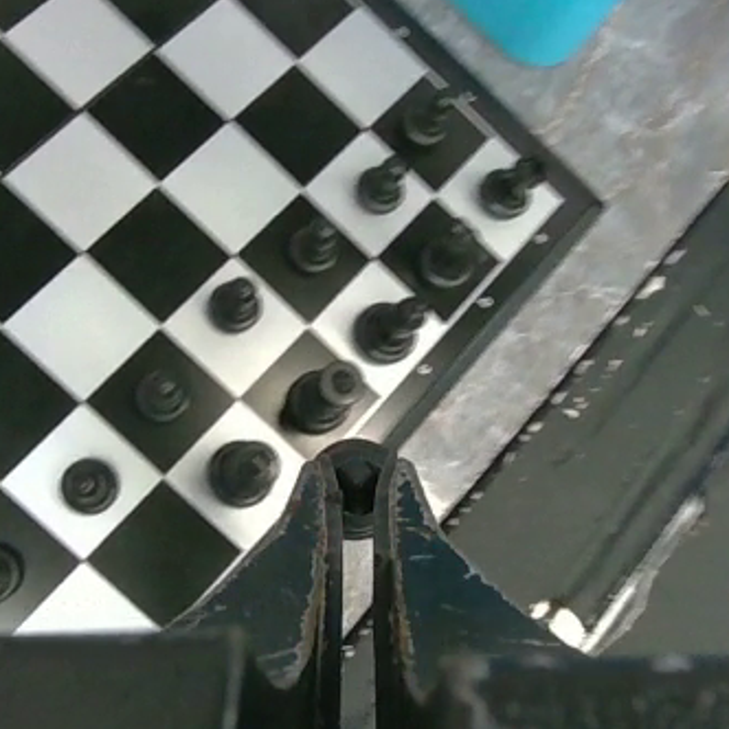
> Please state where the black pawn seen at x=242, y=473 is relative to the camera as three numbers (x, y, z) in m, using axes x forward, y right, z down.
[0.244, -0.038, 0.028]
